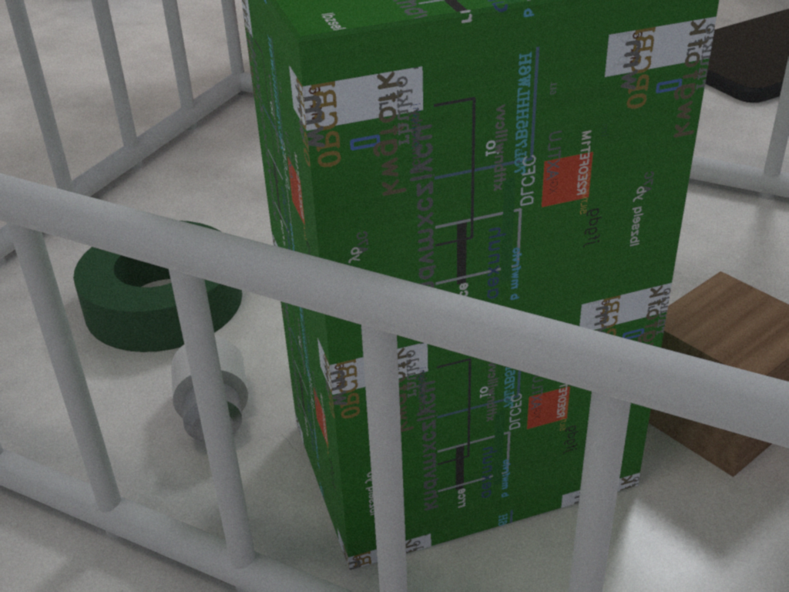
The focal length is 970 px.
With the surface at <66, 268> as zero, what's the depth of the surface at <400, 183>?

Approximately -19.8cm.

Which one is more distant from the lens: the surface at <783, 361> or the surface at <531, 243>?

The surface at <783, 361> is deeper.

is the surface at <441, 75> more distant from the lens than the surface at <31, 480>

No

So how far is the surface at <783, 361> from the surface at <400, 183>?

Looks like 14.3cm.

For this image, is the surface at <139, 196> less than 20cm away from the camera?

No

